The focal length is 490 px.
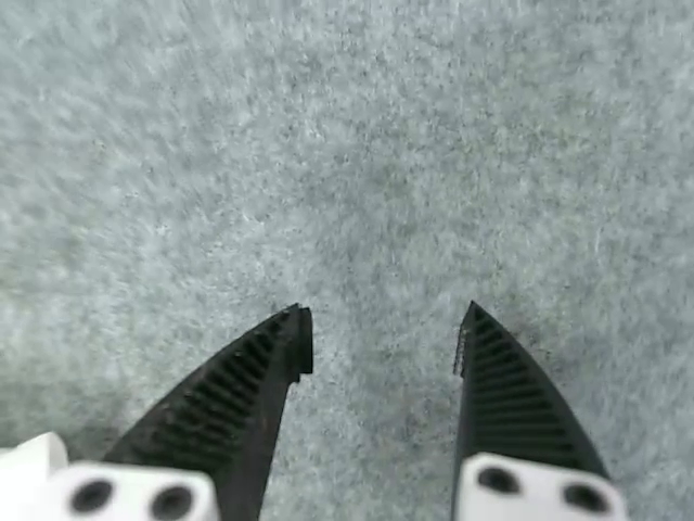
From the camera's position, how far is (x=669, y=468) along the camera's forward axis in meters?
0.166

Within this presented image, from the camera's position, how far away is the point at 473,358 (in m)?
0.109

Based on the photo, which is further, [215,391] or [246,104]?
[246,104]

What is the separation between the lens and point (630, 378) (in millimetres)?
160

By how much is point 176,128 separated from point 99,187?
0.026 metres

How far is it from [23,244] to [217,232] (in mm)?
52

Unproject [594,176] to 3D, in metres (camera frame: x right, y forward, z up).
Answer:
(0.076, 0.148, 0.023)

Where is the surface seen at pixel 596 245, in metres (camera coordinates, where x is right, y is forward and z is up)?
(0.078, 0.151, 0.002)

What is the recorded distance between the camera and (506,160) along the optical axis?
0.145 metres

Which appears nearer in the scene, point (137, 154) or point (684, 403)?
point (137, 154)

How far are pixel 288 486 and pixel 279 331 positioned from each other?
6.2 cm

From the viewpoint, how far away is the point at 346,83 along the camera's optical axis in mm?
138

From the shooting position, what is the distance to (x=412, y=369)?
0.150 metres

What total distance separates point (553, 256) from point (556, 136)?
36 millimetres

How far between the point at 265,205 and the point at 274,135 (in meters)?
0.020

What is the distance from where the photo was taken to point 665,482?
16.7 cm

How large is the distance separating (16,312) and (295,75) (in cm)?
10.2

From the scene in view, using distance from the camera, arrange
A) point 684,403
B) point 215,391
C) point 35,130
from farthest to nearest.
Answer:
point 684,403, point 35,130, point 215,391

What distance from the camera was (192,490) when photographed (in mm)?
73

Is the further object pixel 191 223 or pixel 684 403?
pixel 684 403

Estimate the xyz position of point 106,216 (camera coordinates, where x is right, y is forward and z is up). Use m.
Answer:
(-0.065, 0.137, 0.010)

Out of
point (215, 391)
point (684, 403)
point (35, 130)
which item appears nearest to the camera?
point (215, 391)

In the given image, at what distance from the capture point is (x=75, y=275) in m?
0.138
